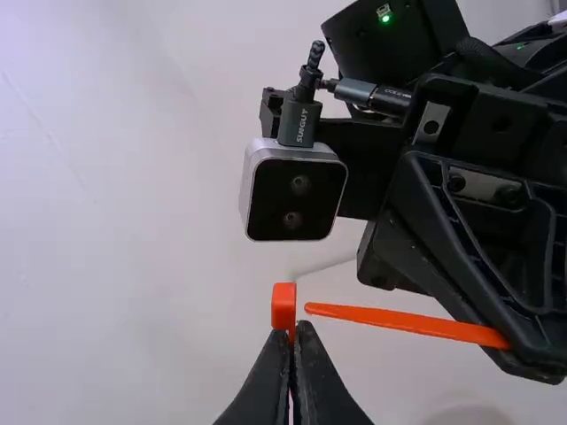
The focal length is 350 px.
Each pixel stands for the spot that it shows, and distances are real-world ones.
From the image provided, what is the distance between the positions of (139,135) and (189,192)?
0.140 m

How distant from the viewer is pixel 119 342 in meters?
0.421

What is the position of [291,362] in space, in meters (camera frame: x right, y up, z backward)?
(0.000, -0.035, -0.082)

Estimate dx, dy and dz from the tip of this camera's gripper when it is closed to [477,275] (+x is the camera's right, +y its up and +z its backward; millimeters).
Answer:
(54, 17, -5)

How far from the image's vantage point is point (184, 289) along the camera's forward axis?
569mm

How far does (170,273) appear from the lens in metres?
0.551

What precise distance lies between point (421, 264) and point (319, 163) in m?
0.058

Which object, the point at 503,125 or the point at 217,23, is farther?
the point at 217,23

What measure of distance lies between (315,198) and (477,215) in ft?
0.214

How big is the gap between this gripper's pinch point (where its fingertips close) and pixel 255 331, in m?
0.674

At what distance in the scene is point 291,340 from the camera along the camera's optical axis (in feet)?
0.274

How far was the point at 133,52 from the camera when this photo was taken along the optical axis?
2.214 feet

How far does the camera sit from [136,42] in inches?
27.53

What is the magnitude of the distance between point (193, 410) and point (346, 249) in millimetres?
635

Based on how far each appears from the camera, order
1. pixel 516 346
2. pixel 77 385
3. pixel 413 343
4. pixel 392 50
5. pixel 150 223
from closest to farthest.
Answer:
1. pixel 516 346
2. pixel 392 50
3. pixel 77 385
4. pixel 150 223
5. pixel 413 343

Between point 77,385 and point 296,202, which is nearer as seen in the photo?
point 296,202

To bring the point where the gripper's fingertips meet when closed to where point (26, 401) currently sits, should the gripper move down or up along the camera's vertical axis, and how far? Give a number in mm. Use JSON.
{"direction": "down", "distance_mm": 135}

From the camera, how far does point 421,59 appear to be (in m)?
0.199

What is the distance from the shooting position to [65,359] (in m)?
0.356

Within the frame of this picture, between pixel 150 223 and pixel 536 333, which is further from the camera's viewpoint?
pixel 150 223

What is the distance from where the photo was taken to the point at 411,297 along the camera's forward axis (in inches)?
30.66

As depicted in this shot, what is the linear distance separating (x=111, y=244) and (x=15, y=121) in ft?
0.590

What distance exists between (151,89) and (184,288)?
40.4cm

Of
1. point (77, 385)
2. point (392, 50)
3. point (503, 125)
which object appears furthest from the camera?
point (77, 385)

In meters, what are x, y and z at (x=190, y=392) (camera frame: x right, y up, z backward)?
(-0.146, -0.256, -0.497)

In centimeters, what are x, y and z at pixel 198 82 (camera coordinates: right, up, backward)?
(-22.8, 32.6, -84.2)

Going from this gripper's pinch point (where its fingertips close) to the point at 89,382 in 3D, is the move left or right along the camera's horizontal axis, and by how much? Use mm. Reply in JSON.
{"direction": "left", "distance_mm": 219}
